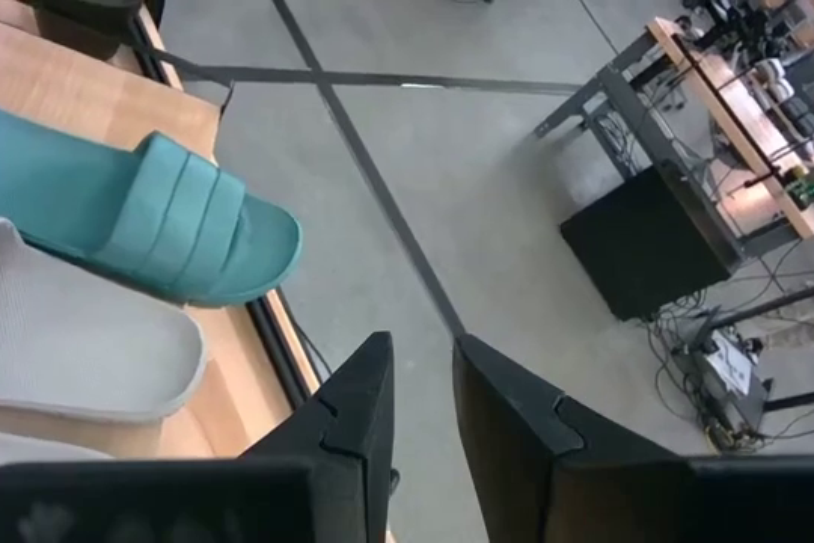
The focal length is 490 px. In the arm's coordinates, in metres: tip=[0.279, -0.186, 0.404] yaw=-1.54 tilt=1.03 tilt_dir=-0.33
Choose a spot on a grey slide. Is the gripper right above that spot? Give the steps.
Grey slide: at (36, 338)
Going straight down, the gripper lands at: (193, 491)
Error right in the picture ≈ -0.102 m
Error up in the picture ≈ 0.071 m
Picture right, in the arm's axes = (cos(yaw), sin(yaw)) = (cos(-1.54), sin(-1.54)) = (0.031, -1.000)
Picture up, in the arm's axes = (-sin(yaw), cos(yaw)) = (1.000, 0.031)
Move = error right × picture right + error up × picture up = -0.102 × (0.031, -1.000) + 0.071 × (1.000, 0.031) = (0.068, 0.104) m
New position = tip + move = (0.279, -0.186) + (0.068, 0.104) = (0.347, -0.082) m
Length of the move = √(0.068² + 0.104²) = 0.124 m
Lined up (within 0.02 m)? 0.124 ≥ 0.02, so no
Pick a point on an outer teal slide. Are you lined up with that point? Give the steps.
Outer teal slide: at (140, 213)
Going straight down, the gripper lands at: (193, 491)
Error right in the picture ≈ -0.071 m
Error up in the picture ≈ 0.150 m
Picture right, in the arm's axes = (cos(yaw), sin(yaw)) = (cos(-1.54), sin(-1.54)) = (0.031, -1.000)
Picture up, in the arm's axes = (-sin(yaw), cos(yaw)) = (1.000, 0.031)
Move = error right × picture right + error up × picture up = -0.071 × (0.031, -1.000) + 0.150 × (1.000, 0.031) = (0.148, 0.076) m
New position = tip + move = (0.279, -0.186) + (0.148, 0.076) = (0.427, -0.110) m
Length of the move = √(0.148² + 0.076²) = 0.166 m
Lined up (within 0.02 m)? 0.166 ≥ 0.02, so no
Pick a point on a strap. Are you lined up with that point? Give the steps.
Strap: at (168, 246)
Going straight down, the gripper lands at: (193, 491)
Error right in the picture ≈ -0.051 m
Error up in the picture ≈ 0.138 m
Picture right, in the arm's axes = (cos(yaw), sin(yaw)) = (cos(-1.54), sin(-1.54)) = (0.031, -1.000)
Picture up, in the arm's axes = (-sin(yaw), cos(yaw)) = (1.000, 0.031)
Move = error right × picture right + error up × picture up = -0.051 × (0.031, -1.000) + 0.138 × (1.000, 0.031) = (0.136, 0.055) m
New position = tip + move = (0.279, -0.186) + (0.136, 0.055) = (0.415, -0.131) m
Length of the move = √(0.136² + 0.055²) = 0.147 m
Lined up (within 0.02 m)? 0.147 ≥ 0.02, so no
